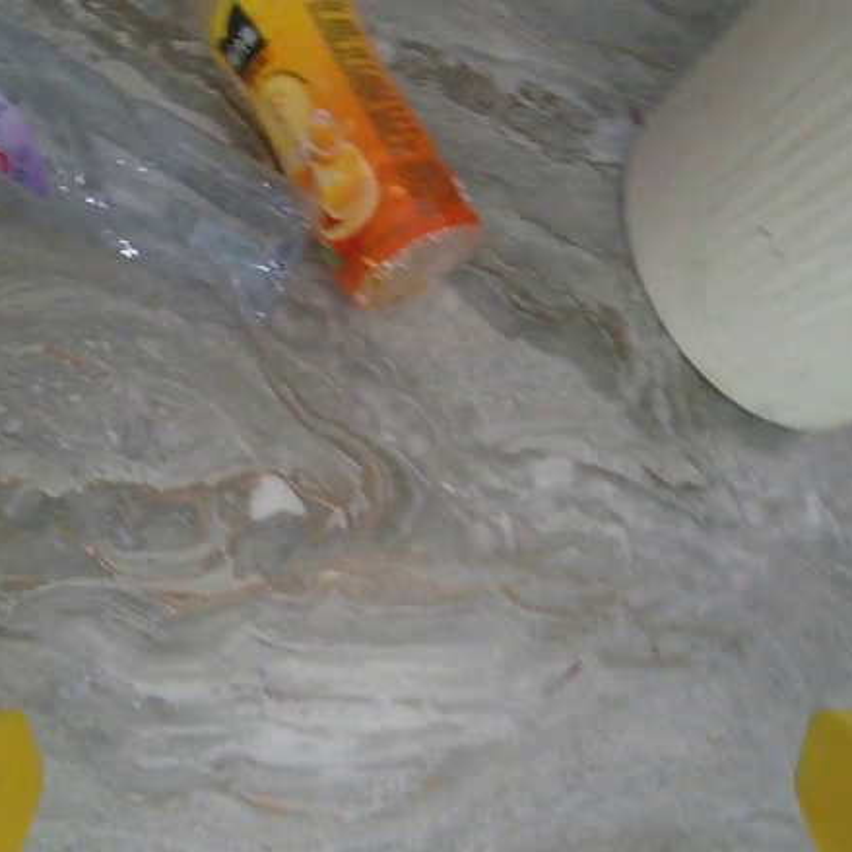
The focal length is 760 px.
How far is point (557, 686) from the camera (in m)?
0.33
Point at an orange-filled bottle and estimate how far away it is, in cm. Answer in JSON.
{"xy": [398, 224], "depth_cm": 28.2}
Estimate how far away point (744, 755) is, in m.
0.36
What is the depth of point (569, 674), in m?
0.33
